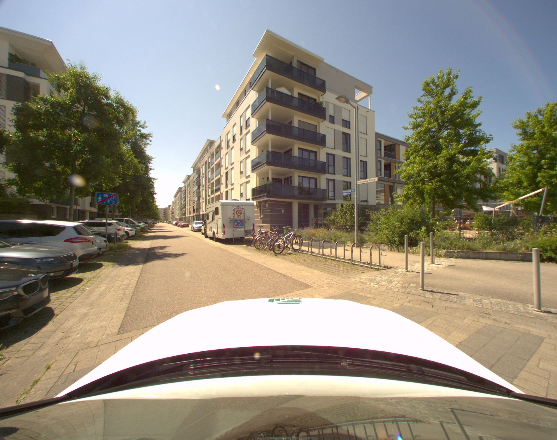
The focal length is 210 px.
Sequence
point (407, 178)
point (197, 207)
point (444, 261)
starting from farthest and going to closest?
1. point (197, 207)
2. point (407, 178)
3. point (444, 261)

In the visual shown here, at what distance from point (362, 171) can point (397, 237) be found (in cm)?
2158

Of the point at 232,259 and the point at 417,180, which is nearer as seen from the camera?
the point at 232,259

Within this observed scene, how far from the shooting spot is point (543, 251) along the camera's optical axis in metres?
6.97

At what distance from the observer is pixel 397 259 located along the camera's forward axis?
692 centimetres

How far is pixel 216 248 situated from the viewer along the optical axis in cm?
1108

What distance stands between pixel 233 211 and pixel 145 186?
1455 centimetres

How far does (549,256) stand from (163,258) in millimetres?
14015

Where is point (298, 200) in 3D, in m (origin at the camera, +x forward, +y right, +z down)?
(21.22, 1.63, -1.83)

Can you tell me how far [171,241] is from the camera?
15.3 metres

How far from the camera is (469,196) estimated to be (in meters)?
9.57

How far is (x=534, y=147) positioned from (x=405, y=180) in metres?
10.5

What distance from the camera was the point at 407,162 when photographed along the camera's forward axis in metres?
12.1

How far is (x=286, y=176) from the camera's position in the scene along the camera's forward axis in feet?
72.7

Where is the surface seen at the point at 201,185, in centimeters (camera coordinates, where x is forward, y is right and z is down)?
(4979, -1936, -784)

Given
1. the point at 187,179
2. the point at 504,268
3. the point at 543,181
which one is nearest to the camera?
the point at 504,268

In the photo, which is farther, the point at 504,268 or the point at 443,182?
the point at 443,182

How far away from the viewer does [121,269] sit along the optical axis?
277 inches

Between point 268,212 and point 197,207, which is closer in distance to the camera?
point 268,212

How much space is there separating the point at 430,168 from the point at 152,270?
12663mm

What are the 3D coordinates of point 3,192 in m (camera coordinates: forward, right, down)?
(17.98, -24.09, -2.26)

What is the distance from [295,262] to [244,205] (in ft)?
26.2

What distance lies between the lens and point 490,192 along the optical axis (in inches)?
367
